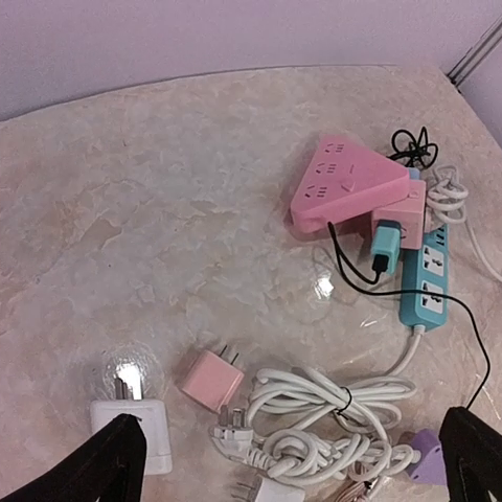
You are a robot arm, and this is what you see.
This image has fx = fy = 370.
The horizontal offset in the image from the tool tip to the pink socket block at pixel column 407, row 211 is thirteen centimetres to the right.
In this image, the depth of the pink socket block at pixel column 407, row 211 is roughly thirty-eight centimetres.
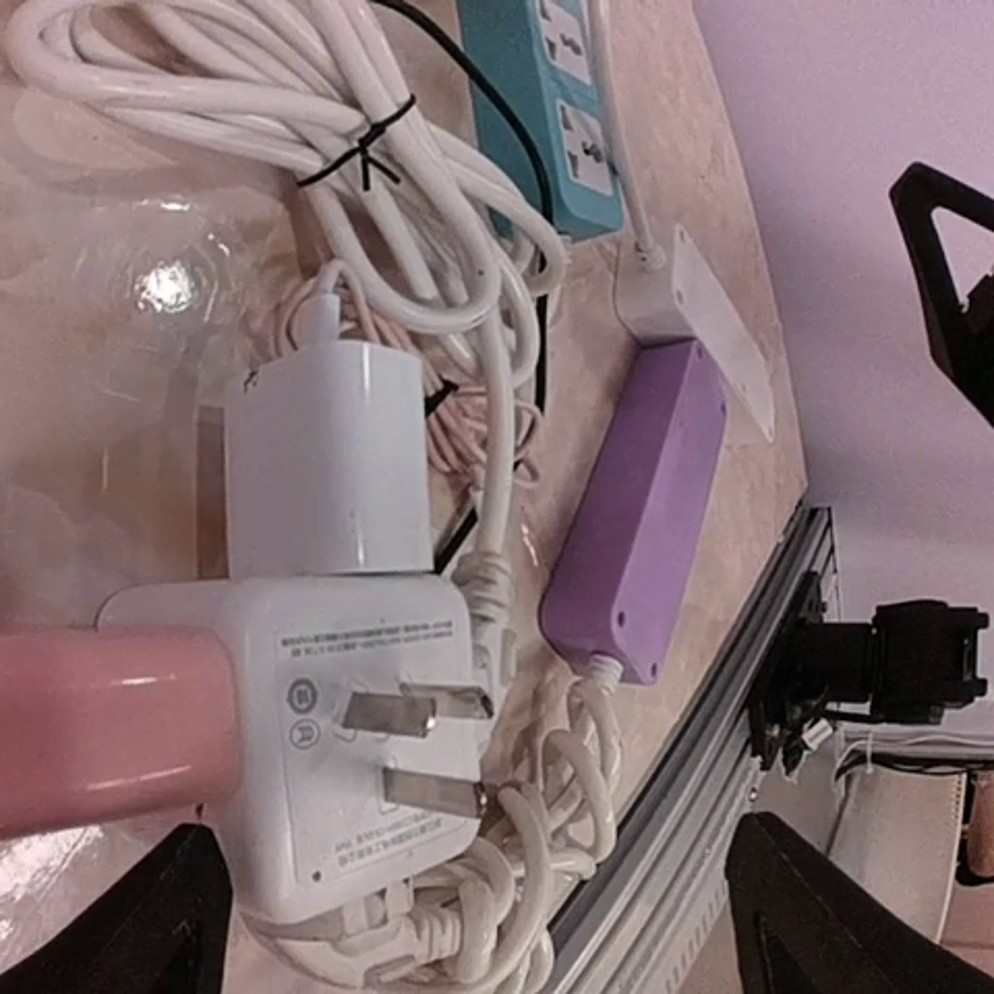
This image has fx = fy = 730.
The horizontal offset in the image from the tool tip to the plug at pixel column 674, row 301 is ten centimetres to the right.
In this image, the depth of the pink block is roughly eight centimetres.
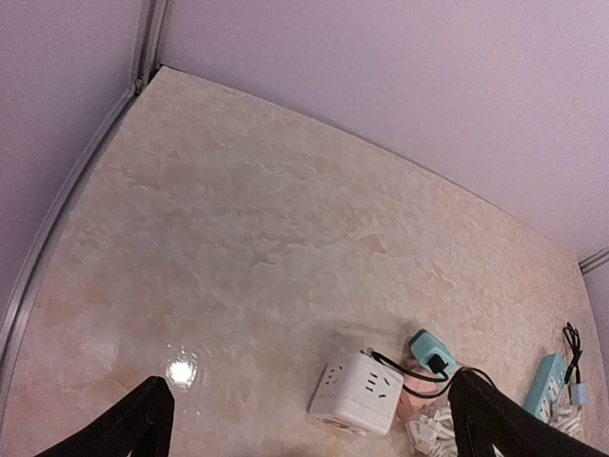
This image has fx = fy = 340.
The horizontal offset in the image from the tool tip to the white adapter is four centimetres to the right.
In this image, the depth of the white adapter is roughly twenty-four centimetres.
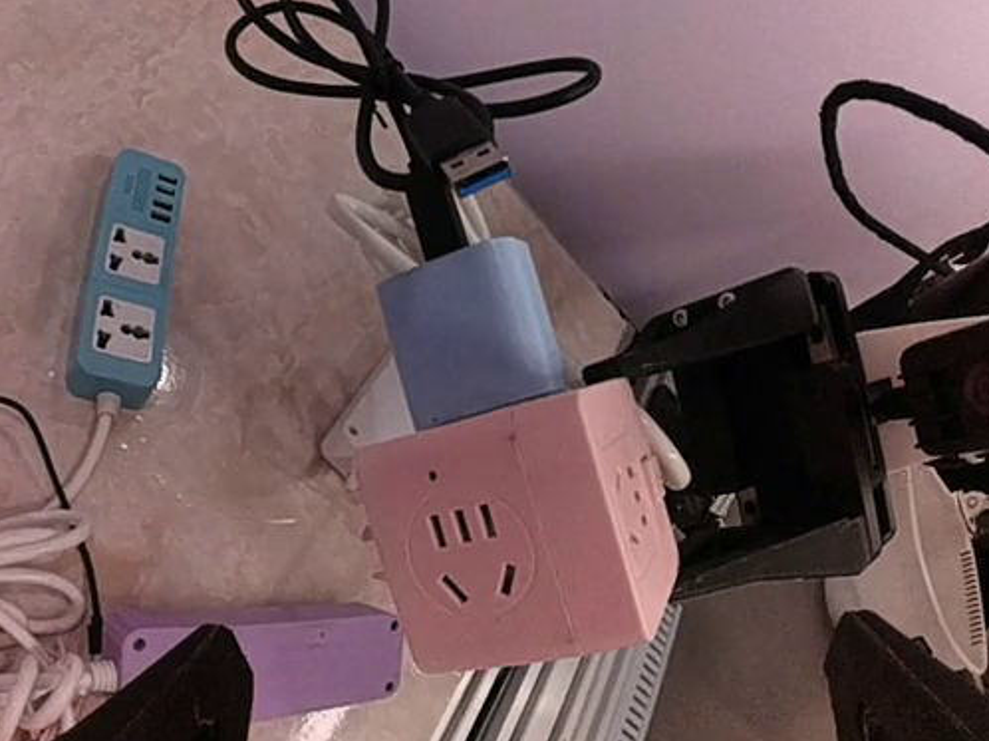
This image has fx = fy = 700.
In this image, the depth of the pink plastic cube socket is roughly fifteen centimetres.
